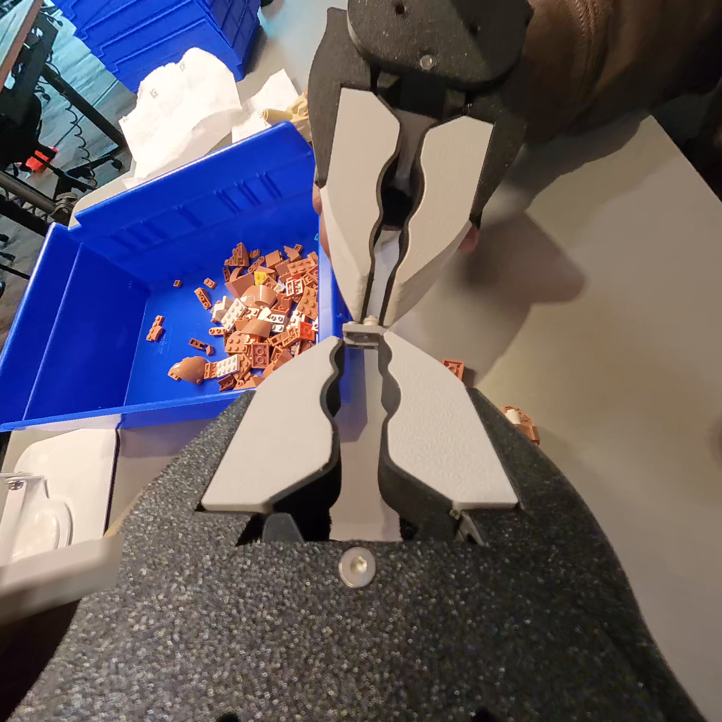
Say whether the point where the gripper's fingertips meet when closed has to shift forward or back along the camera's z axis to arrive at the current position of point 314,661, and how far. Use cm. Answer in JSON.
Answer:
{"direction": "back", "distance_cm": 10.4}

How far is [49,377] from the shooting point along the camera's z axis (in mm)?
284

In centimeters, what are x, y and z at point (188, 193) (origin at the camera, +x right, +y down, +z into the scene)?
(-15.9, -15.4, 27.9)

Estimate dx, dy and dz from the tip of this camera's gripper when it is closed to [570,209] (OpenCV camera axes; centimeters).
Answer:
(16.7, -11.1, 9.7)

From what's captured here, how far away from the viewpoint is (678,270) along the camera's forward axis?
0.203 meters

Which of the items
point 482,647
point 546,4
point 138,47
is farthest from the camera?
point 138,47

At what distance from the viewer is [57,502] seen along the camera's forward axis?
1.048 feet

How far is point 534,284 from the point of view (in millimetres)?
232

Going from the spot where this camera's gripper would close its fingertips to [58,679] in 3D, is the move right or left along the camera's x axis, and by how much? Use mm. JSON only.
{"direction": "left", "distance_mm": 41}

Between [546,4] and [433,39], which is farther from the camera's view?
[546,4]

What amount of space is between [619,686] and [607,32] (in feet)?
1.025

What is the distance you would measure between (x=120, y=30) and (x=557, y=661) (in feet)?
3.184

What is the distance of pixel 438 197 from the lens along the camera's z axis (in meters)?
0.125

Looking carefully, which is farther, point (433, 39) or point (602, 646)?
point (433, 39)

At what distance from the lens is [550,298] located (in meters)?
0.225

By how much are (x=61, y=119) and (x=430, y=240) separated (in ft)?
16.135

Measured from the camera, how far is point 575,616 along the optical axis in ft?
0.145

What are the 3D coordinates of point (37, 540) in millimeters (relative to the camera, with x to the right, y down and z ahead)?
(-328, 182, 307)

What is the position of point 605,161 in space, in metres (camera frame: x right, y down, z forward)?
(0.196, -0.160, 0.243)

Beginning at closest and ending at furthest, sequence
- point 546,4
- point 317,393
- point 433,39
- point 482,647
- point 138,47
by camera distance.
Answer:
point 482,647
point 317,393
point 433,39
point 546,4
point 138,47

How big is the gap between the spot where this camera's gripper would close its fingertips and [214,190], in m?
0.237

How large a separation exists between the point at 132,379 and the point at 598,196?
0.485 m

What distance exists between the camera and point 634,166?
9.23 inches

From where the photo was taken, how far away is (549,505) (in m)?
0.063

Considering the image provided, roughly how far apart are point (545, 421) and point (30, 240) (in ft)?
12.627

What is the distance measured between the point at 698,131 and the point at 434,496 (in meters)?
0.359

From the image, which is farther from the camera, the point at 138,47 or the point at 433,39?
the point at 138,47
